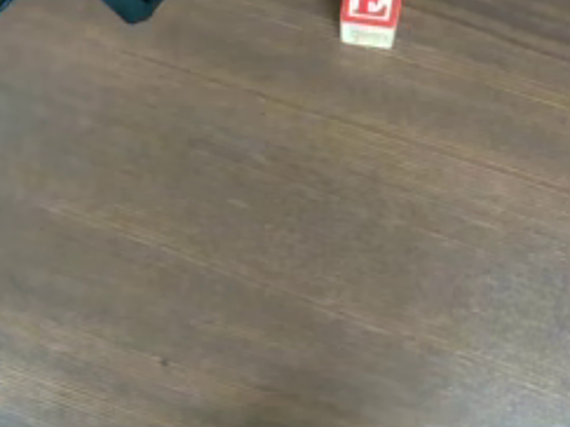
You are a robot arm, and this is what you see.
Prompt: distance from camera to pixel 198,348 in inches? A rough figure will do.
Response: 17 inches

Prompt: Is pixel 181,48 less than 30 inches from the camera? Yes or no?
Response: yes

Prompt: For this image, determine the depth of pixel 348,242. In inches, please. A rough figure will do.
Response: 17 inches

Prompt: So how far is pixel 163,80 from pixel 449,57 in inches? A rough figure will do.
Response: 7 inches

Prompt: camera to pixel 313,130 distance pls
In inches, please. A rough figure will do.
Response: 17 inches

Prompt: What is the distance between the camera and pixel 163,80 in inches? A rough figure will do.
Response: 18 inches

